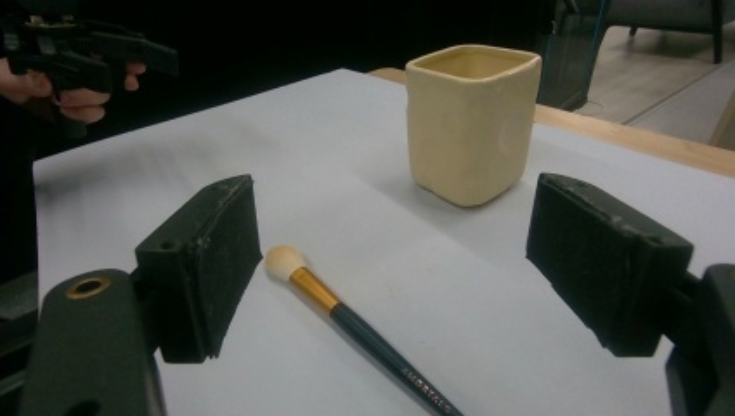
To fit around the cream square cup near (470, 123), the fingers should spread 97 mm.
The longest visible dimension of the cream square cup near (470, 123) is 140 mm.
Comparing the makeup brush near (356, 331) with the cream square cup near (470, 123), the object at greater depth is the cream square cup.
